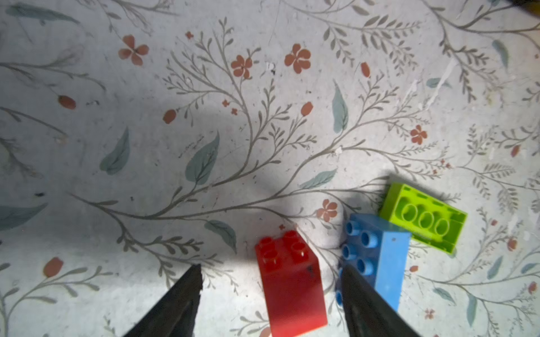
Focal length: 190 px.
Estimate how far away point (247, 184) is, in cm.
12.1
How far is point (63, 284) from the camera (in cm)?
10.6
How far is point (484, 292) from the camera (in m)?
0.171
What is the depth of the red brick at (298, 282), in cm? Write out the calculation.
Actual size ≈ 3.1 cm
Opposite edges: (263, 289), (321, 278)
Size in pixels = √((321 − 263)² + (289 − 278)²) = 59 px
Depth = focal length × actual size ÷ size in pixels = 190 × 3.1 ÷ 59 = 10.0 cm
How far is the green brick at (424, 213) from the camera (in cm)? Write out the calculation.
Actual size ≈ 3.0 cm
Opposite edges: (413, 236), (432, 197)
Size in pixels = √((432 − 413)² + (236 − 197)²) = 43 px
Depth = focal length × actual size ÷ size in pixels = 190 × 3.0 ÷ 43 = 13.3 cm
